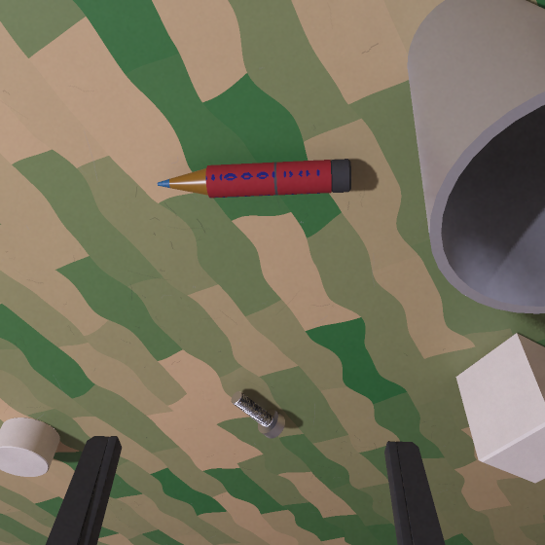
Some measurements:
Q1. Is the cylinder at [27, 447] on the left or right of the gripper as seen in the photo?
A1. Left

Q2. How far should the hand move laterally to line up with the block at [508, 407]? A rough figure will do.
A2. Right: 14 cm

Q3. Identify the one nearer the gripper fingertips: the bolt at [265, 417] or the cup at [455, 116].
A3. The cup

